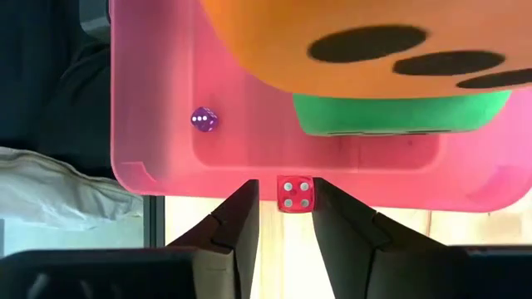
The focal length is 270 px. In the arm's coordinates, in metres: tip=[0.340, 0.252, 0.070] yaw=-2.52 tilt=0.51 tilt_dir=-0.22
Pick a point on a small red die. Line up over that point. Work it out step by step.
Small red die: at (294, 186)
Spot straight below the gripper: (290, 194)
Offset right in the picture ≈ 0.003 m
Offset up in the picture ≈ 0.005 m
Picture right, in the arm's axes = (cos(yaw), sin(yaw)) = (cos(-2.52), sin(-2.52)) = (-0.813, -0.582)
Picture up, in the arm's axes = (-sin(yaw), cos(yaw)) = (0.582, -0.813)
Move = offset right × picture right + offset up × picture up = 0.003 × (-0.813, -0.582) + 0.005 × (0.582, -0.813) = (0.000, -0.006) m
Target = tip + move = (0.340, 0.252) + (0.000, -0.006) = (0.340, 0.246) m
Length of the move = √(0.000² + (-0.006)²) = 0.006 m
Already lined up (within 0.02 m)? 0.006 < 0.02, so yes
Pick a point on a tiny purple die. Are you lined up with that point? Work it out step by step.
Tiny purple die: at (204, 119)
Spot straight below the gripper: (290, 194)
Offset right in the picture ≈ -0.077 m
Offset up in the picture ≈ 0.040 m
Picture right, in the arm's axes = (cos(yaw), sin(yaw)) = (cos(-2.52), sin(-2.52)) = (-0.813, -0.582)
Picture up, in the arm's axes = (-sin(yaw), cos(yaw)) = (0.582, -0.813)
Move = offset right × picture right + offset up × picture up = -0.077 × (-0.813, -0.582) + 0.040 × (0.582, -0.813) = (0.086, 0.012) m
Target = tip + move = (0.340, 0.252) + (0.086, 0.012) = (0.426, 0.264) m
Length of the move = √(0.086² + 0.012²) = 0.087 m
Lined up (within 0.02 m)? 0.087 ≥ 0.02, so no
